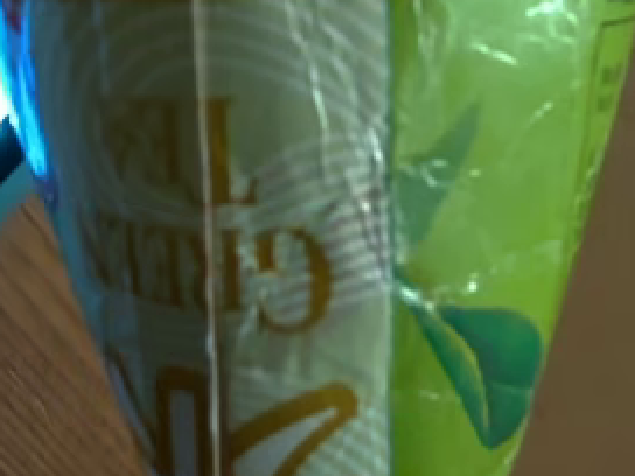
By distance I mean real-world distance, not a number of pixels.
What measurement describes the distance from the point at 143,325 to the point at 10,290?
0.487 feet

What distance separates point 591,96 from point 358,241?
0.081 feet

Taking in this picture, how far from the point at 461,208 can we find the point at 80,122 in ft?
0.11

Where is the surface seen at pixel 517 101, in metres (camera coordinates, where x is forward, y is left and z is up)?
(0.062, -0.017, 0.011)

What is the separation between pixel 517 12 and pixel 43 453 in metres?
0.19

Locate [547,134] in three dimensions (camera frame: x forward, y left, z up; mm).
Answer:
(64, -20, 9)

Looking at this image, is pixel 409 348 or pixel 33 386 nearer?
pixel 409 348

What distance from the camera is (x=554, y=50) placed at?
0.06m

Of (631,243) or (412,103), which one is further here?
(631,243)

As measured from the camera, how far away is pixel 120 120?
2.40 inches

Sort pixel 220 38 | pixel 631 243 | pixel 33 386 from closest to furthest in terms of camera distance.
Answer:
1. pixel 220 38
2. pixel 33 386
3. pixel 631 243

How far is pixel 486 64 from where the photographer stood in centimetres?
6.0

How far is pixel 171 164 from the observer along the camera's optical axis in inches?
2.37

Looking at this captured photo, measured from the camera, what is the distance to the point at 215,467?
0.07 meters

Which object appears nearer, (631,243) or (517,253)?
(517,253)

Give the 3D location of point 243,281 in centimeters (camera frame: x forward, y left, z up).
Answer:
(6.1, 0.6, -0.3)

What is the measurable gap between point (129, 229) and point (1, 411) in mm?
152

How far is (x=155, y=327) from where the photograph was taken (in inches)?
2.57

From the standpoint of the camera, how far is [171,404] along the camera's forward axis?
66 mm

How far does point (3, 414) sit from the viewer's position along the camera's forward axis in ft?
0.64

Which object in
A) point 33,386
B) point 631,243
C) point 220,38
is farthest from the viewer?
point 631,243

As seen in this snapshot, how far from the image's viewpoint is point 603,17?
0.06 meters

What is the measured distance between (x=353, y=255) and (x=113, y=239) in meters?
0.02
